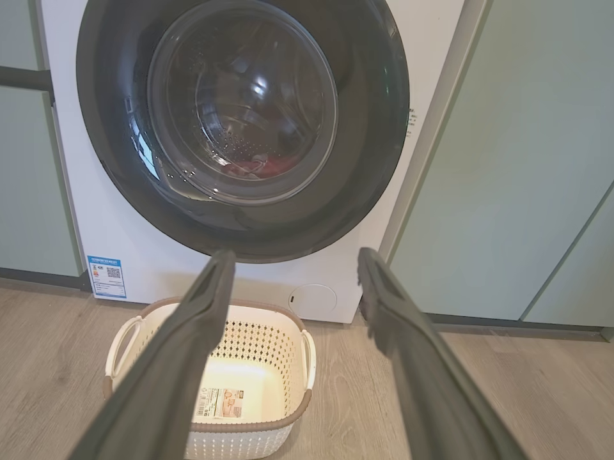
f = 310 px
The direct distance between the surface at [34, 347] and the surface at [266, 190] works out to 566 millimeters.
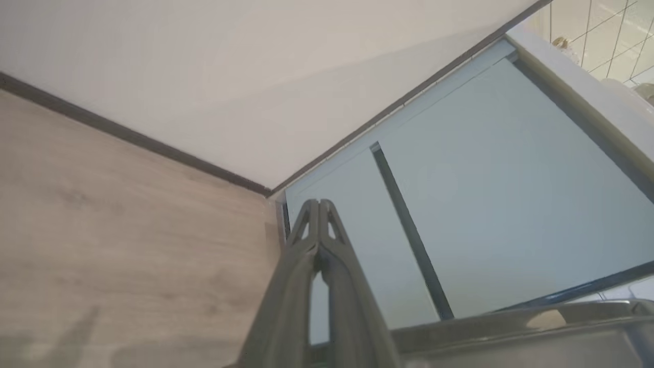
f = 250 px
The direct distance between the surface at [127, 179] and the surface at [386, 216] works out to 687 millimeters.
